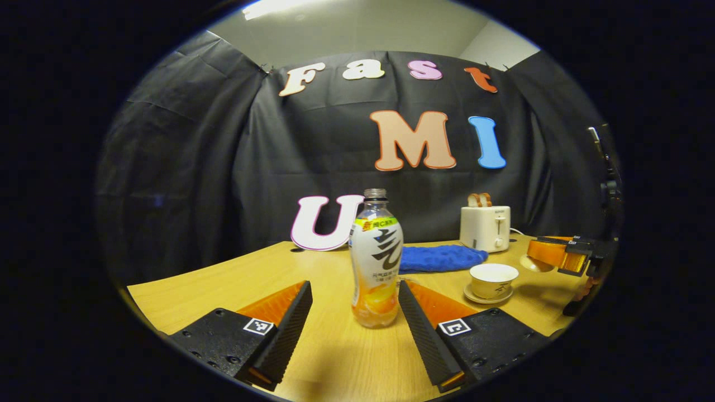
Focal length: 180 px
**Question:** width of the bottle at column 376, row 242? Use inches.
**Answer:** Something like 2.2 in.

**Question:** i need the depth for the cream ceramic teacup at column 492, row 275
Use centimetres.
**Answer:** Maybe 22.9 cm.

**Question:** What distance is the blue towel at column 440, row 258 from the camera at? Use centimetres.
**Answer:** About 42.7 cm.

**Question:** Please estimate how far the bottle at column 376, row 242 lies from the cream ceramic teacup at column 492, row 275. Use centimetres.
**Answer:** 24.3 cm or so.

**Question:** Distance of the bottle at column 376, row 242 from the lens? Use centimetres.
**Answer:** 18.5 cm, roughly.

